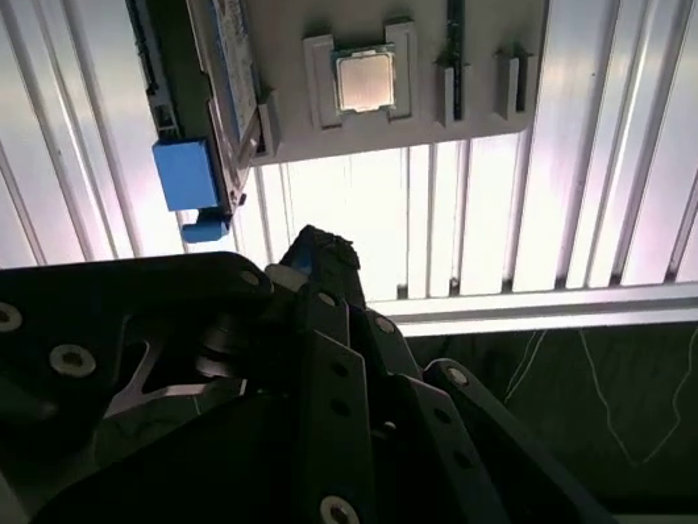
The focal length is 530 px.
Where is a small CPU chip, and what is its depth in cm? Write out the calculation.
Pixel: (362, 70)
Edge pixels: (363, 50), (369, 110)
Span in pixels = sqrt((369 - 363)^2 + (110 - 50)^2) = 60 px
Real span: about 3.4 cm
Depth = focal length * real span / span in pixels = 530 * 3.4 / 60 = 30.0 cm
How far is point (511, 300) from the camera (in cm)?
40.7
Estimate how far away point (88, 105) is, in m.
0.346
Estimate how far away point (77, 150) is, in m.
0.363
